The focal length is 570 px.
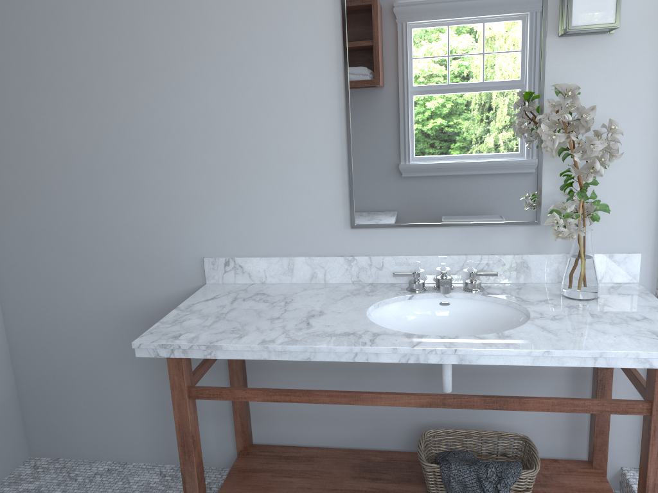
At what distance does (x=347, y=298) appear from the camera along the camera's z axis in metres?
2.07

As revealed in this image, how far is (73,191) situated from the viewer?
7.80 ft

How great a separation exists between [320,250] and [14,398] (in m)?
1.63

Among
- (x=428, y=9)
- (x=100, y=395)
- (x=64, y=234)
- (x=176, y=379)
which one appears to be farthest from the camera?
(x=100, y=395)

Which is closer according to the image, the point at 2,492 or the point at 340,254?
the point at 340,254

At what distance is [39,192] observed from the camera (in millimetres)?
2405

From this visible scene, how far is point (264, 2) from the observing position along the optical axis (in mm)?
2073

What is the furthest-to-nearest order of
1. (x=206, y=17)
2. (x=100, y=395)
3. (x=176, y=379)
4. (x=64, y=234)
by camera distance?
(x=100, y=395), (x=64, y=234), (x=206, y=17), (x=176, y=379)

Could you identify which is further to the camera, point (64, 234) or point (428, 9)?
point (64, 234)

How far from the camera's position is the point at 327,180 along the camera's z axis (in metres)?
2.19

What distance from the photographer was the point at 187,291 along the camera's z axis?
240 cm

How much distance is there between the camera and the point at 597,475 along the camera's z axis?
83.6 inches

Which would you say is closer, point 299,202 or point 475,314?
point 475,314

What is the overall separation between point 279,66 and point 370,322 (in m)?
1.01

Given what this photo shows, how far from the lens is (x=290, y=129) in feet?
7.11

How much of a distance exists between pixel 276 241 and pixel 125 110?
79 cm

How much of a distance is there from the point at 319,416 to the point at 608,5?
1.87m

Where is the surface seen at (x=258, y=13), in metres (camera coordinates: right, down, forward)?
(-0.26, -0.85, 2.09)

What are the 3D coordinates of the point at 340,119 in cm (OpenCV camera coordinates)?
(4, -48, 213)

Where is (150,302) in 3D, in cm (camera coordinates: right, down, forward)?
(-77, 24, 244)

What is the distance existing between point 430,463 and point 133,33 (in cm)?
192

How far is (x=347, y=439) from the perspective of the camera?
2.43 m

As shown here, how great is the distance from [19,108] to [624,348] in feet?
7.76
